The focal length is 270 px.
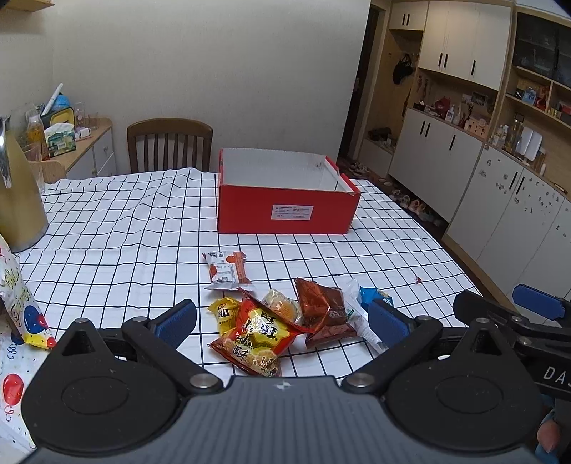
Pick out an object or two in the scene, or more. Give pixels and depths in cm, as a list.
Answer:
- red box (286,210): 50.4 cm
- tabletop (106,228): 46.2 cm

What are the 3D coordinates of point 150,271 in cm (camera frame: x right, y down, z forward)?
(-21.6, 5.5, 39.8)

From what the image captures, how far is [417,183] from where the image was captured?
7.721 feet

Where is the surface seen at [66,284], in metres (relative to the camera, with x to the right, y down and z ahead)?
(-0.357, 0.078, 0.331)

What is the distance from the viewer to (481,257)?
1702 mm

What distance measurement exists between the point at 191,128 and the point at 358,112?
100.86 inches

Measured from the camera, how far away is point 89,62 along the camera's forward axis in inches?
31.16

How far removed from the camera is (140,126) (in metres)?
1.062

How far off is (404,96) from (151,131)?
2798mm

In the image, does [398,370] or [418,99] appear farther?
[418,99]

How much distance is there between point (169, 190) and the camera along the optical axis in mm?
602

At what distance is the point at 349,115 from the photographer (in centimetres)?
301.2

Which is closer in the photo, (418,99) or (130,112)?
(130,112)

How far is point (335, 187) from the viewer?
0.620 metres

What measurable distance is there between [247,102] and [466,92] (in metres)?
2.188

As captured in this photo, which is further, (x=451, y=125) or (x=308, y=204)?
(x=451, y=125)

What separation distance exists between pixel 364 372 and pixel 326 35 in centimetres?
148.9

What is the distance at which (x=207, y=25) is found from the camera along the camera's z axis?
899mm
